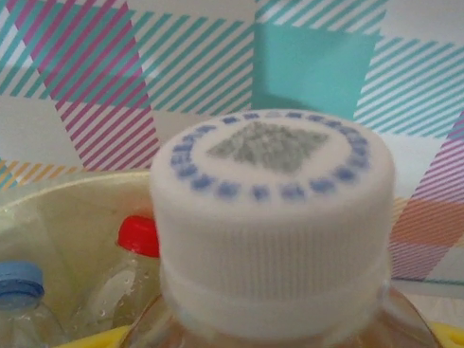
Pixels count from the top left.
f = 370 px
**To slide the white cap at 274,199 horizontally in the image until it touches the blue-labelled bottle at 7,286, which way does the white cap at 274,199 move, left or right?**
left

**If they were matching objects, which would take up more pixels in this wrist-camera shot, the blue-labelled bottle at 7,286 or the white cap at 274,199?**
the white cap

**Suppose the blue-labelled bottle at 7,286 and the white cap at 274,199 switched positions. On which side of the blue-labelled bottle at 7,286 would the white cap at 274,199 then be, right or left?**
left

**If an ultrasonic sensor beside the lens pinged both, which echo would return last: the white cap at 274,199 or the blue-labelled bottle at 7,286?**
the blue-labelled bottle

